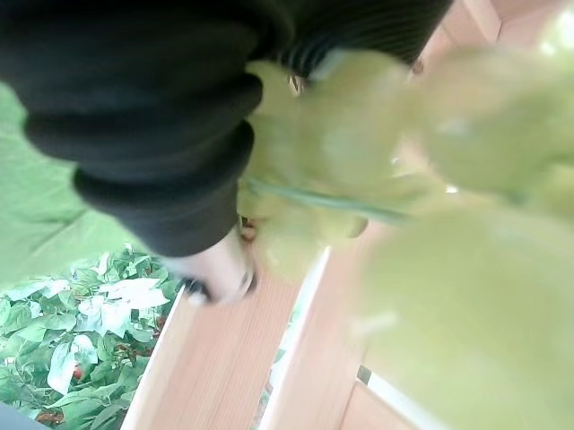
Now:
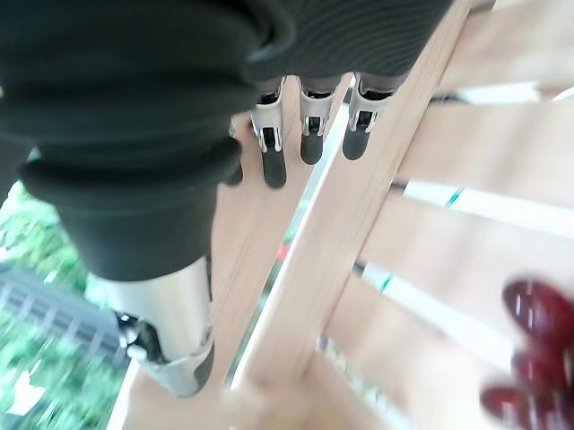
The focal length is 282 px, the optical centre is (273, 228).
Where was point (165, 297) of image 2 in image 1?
moved
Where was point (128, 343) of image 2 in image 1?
moved
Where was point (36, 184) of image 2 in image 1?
on the gripper
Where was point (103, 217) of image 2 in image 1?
on the gripper
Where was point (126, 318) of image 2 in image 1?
moved
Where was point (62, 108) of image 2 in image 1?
on the gripper
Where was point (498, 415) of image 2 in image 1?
out of view
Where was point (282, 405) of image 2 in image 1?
out of view
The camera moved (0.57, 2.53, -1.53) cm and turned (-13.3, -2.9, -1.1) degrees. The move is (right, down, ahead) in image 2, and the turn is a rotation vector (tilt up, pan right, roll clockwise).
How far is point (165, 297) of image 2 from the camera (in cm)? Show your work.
Same point in image 1: it moved, so can't triangulate
Estimated depth ≈ 6.9 cm
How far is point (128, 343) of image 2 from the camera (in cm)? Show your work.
Same point in image 1: it moved, so can't triangulate
Estimated depth ≈ 7.4 cm
